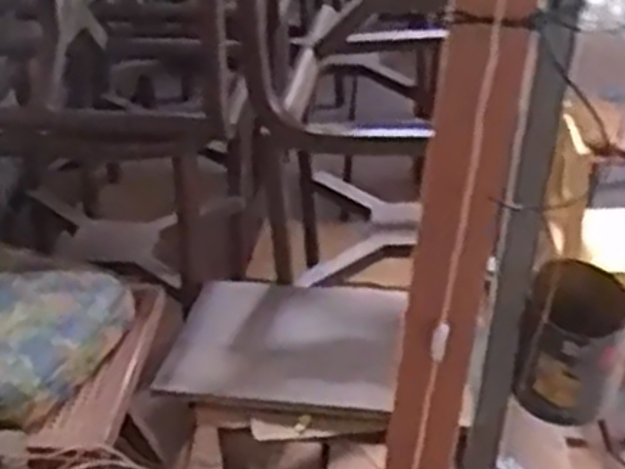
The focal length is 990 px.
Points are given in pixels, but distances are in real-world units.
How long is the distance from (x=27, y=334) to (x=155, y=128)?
0.46 m

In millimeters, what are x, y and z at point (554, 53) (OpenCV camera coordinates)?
(308, -233, 1325)

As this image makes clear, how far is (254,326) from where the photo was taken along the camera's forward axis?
6.096 feet

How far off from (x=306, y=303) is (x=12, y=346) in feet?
1.88

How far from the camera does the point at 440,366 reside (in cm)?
150.2

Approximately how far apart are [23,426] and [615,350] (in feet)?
2.91

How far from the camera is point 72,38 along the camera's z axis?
2.01m

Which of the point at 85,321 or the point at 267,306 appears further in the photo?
the point at 267,306

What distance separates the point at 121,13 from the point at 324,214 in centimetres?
76.7

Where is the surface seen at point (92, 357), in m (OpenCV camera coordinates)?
(-0.372, 0.208, 1.633)

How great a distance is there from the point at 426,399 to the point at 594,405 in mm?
241

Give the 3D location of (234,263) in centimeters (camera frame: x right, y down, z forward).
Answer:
(-19.6, 7.1, 242.2)

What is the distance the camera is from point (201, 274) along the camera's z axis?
7.102 ft

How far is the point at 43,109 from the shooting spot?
200.7 cm

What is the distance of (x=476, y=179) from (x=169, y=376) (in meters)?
0.71

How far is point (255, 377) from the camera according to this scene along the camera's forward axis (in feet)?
5.88

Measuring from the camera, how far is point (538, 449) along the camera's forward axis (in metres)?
2.05

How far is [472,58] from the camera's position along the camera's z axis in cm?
128.2

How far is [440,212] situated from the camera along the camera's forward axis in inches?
54.97
